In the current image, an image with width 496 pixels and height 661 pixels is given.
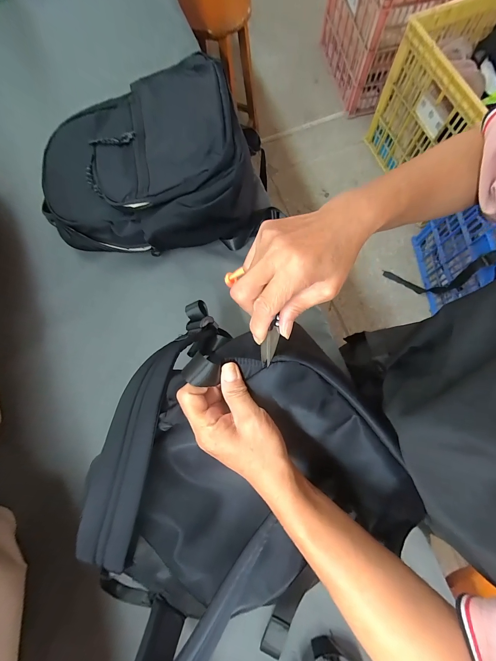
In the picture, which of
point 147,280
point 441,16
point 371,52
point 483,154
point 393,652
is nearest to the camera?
point 393,652

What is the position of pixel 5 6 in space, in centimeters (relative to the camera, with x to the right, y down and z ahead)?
(-70.8, -94.7, 82.8)

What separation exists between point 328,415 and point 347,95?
2.00 metres

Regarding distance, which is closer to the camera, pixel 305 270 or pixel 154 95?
pixel 305 270

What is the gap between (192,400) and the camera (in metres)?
0.21

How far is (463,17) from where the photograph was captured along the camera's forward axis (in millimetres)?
1040

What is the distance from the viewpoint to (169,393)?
11.32 inches

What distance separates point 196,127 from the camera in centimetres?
42.3

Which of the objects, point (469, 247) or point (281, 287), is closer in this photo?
point (281, 287)

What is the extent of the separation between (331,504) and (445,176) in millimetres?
298

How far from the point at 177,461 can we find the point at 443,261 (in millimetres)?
1353

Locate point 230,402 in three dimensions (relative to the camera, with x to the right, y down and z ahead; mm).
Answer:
(-14, 59, 222)

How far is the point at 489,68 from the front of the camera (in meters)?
1.12

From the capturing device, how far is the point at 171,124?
0.45 meters

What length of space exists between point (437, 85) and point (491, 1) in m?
0.37

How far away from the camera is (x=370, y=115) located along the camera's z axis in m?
1.60

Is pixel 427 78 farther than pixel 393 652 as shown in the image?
Yes

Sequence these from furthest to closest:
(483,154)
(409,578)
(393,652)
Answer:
1. (483,154)
2. (409,578)
3. (393,652)

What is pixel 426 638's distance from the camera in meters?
0.18

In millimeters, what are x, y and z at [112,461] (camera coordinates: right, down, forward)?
(-157, 153, 316)

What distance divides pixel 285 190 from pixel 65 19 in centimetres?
119.3

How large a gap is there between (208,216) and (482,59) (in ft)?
5.33

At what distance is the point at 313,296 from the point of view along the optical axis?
0.703ft
